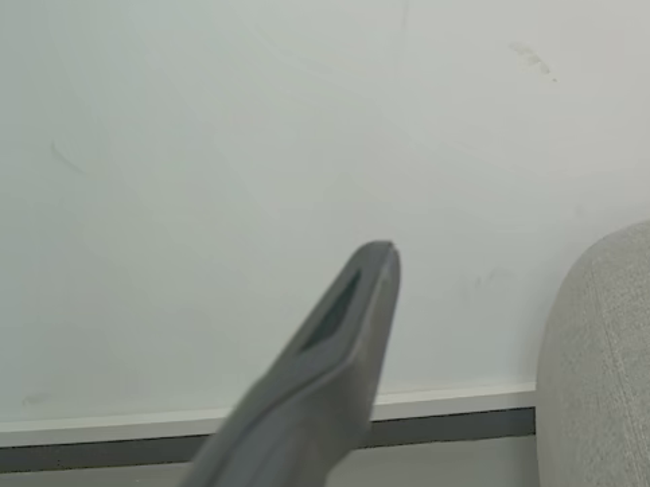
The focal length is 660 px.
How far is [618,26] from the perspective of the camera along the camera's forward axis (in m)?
0.506

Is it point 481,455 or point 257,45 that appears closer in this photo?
point 257,45

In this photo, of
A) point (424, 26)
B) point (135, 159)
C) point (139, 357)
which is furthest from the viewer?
point (139, 357)

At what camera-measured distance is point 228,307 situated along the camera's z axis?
721mm

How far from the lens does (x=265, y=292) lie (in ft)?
2.312

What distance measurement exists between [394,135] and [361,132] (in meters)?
0.030

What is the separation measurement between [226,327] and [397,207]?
0.227m

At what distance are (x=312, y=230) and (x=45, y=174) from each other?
24.1 cm

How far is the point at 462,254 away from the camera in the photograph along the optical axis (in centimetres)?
63.9

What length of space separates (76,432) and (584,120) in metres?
0.645

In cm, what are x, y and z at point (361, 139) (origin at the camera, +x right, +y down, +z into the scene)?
(3.1, -9.4, 60.6)

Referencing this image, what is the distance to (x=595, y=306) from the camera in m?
0.395

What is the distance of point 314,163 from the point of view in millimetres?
627

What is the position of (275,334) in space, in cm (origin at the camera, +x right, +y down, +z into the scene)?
(-4.9, 9.3, 72.8)

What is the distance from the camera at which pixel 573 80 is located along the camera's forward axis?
0.535 metres

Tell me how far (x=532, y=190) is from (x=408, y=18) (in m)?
0.190

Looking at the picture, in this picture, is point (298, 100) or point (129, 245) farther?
point (129, 245)

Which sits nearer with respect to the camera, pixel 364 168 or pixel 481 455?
pixel 364 168

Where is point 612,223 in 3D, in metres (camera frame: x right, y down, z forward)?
(0.270, -0.018, 0.589)

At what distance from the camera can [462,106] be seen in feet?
1.872

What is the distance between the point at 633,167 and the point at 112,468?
673 mm

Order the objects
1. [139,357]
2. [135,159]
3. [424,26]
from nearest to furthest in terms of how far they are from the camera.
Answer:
[424,26] < [135,159] < [139,357]

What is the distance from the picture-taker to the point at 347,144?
2.007 ft
